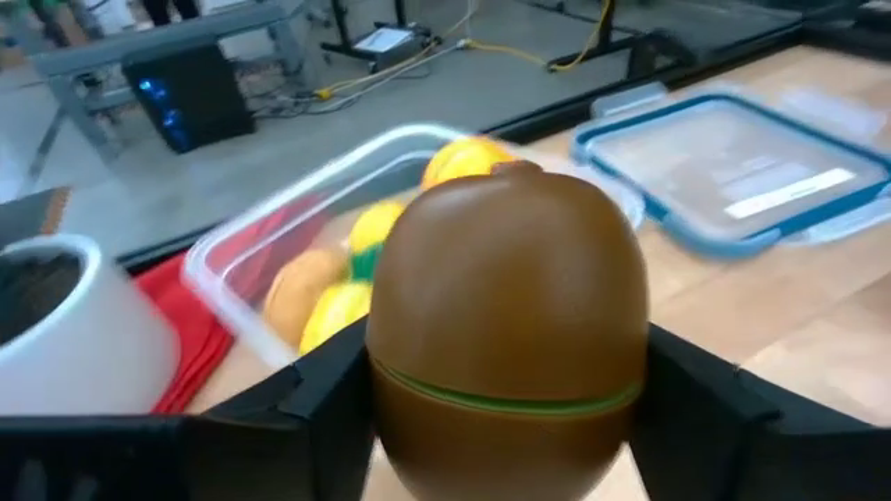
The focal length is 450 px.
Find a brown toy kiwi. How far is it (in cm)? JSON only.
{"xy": [506, 341], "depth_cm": 6.3}
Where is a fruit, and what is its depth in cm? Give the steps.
Pixel: (468, 157)
Endpoints: (426, 168), (504, 149)
Span in pixels = √((504 − 426)² + (168 − 149)²) = 80 px
True span ≈ 4.3 cm
Depth = focal length × true span ÷ span in pixels = 450 × 4.3 ÷ 80 = 24.2 cm
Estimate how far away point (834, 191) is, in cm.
28.6
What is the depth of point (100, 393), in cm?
20.7
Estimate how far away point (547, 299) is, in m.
0.06
